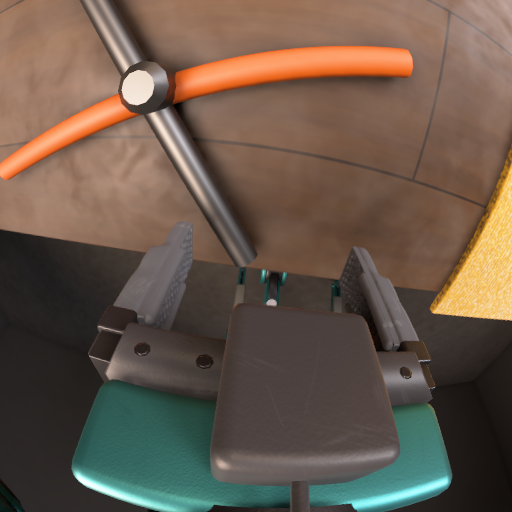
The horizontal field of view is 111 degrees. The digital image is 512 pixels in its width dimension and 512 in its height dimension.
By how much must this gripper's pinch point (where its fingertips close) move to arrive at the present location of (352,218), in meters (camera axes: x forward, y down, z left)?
(0.030, -0.027, -0.064)

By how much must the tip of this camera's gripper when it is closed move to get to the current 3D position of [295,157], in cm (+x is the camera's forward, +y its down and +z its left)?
(0.8, -6.4, -1.7)

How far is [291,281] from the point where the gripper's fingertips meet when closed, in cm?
97.7

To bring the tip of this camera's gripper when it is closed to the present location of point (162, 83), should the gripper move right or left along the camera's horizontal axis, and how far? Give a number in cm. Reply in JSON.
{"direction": "left", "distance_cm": 5.8}

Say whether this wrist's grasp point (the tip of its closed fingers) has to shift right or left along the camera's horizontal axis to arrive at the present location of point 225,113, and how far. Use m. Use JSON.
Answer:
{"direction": "left", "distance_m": 0.029}

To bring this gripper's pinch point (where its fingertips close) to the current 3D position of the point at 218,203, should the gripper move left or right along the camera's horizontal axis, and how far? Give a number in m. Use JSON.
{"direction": "left", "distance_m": 0.034}

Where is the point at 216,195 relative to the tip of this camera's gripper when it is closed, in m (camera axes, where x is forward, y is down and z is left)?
(0.009, -0.038, 0.035)

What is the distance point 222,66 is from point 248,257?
12.9 centimetres

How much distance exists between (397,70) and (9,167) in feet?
0.99

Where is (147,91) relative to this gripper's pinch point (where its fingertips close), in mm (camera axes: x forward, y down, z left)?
(-47, -85, 66)

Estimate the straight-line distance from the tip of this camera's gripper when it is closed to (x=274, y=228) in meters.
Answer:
0.04

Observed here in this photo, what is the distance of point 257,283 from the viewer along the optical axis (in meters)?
1.13

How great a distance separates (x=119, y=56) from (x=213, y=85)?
6.5 cm

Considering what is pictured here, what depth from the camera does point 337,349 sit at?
4.8 cm

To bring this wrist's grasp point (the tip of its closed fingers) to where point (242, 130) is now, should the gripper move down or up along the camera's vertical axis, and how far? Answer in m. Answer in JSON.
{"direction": "up", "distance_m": 0.080}

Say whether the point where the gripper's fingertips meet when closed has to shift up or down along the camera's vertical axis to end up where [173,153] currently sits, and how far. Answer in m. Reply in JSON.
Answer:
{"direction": "up", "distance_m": 0.062}

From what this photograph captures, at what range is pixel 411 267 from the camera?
21.0 centimetres

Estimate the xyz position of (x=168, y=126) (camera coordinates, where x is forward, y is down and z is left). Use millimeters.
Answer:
(139, -78, 53)

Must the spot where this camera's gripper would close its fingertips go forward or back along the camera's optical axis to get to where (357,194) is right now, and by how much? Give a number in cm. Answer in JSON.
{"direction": "forward", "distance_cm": 1.9}

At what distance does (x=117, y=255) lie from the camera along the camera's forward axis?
1.09 metres
